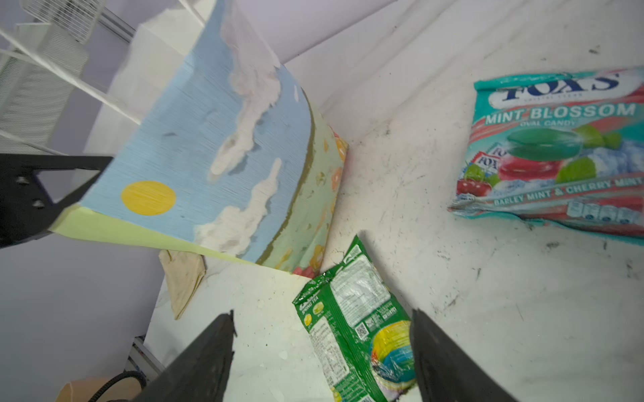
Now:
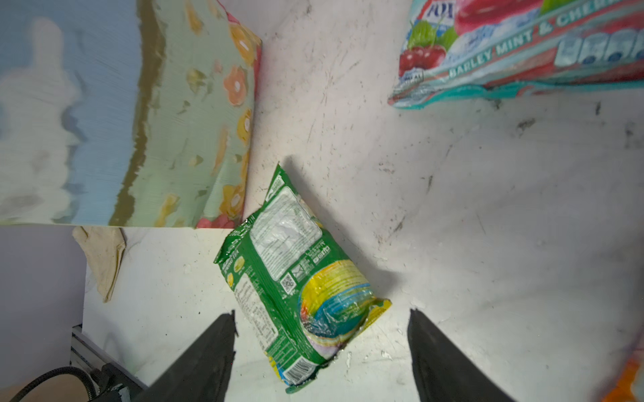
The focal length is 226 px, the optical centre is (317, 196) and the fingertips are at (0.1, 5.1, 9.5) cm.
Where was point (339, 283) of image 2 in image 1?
[404, 339]
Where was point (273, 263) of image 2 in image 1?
[349, 312]
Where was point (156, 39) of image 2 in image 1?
[310, 159]
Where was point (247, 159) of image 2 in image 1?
[330, 227]
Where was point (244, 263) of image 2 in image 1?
[323, 308]
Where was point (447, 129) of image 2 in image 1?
[492, 236]
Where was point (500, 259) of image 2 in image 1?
[536, 344]
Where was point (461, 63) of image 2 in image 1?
[503, 198]
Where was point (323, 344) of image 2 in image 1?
[388, 387]
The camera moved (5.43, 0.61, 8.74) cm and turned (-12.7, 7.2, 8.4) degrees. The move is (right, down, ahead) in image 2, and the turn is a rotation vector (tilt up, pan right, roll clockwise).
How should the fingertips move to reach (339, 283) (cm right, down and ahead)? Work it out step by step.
In image 1: (404, 339)
Lens distortion: small
Corrected for the turn = (404, 339) rotated by (12.7, -7.2, -8.4) degrees = (380, 263)
Shift in x = 380 − 339 = 41 px
Pixels from centre = 380 − 317 = 63 px
Depth = (focal length × move right − pixels from centre × move ahead) / shift = (226 × 5.43 − 63 × 8.74) / 41 = (1227.18 − 550.62) / 41 = 676.56 / 41 = 16.5 cm
Right of the camera ≈ 1.6 cm
Down from the camera ≈ 6.0 cm
From the fingertips = (right, down, depth) − fingertips = (1.6, 6.0, 16.5) − (0.1, 5.1, 9.5) = (1.5, 0.9, 7.0) cm
Between the fingers? no
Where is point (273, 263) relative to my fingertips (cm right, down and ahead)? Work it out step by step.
In image 1: (349, 312)
Lens distortion: small
Corrected for the turn = (349, 312) rotated by (12.7, -7.2, -8.4) degrees = (331, 250)
Shift in x = 331 − 273 = 58 px
Pixels from centre = 331 − 317 = 14 px
Depth = (focal length × move right − pixels from centre × move ahead) / shift = (226 × 5.43 − 14 × 8.74) / 58 = (1227.18 − 122.36) / 58 = 1104.82 / 58 = 19.0 cm
Right of the camera ≈ -3.8 cm
Down from the camera ≈ 5.3 cm
From the fingertips = (right, down, depth) − fingertips = (-3.8, 5.3, 19.0) − (0.1, 5.1, 9.5) = (-3.9, 0.2, 9.5) cm
Between the fingers? no
